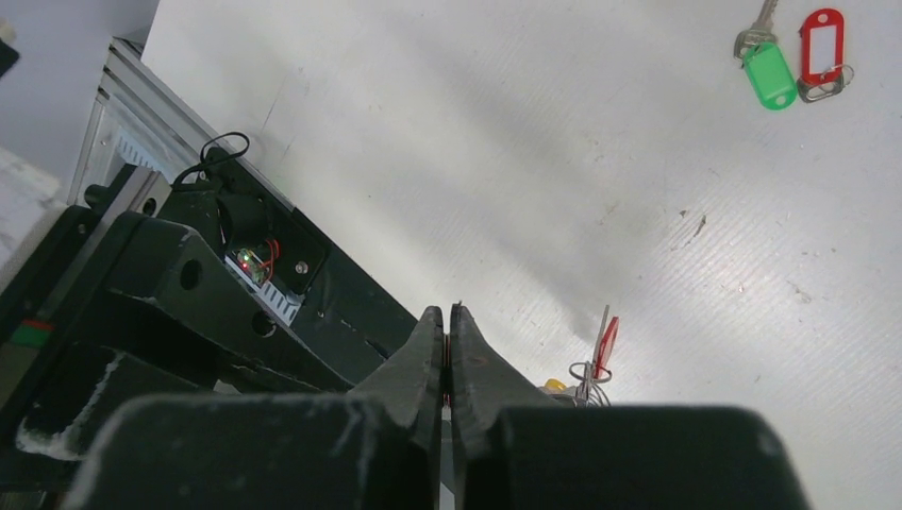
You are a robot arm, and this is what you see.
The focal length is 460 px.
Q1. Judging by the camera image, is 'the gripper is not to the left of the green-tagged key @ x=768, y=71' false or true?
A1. false

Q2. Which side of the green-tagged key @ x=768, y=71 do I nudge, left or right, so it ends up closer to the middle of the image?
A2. right

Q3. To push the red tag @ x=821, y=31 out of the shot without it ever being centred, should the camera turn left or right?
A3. left

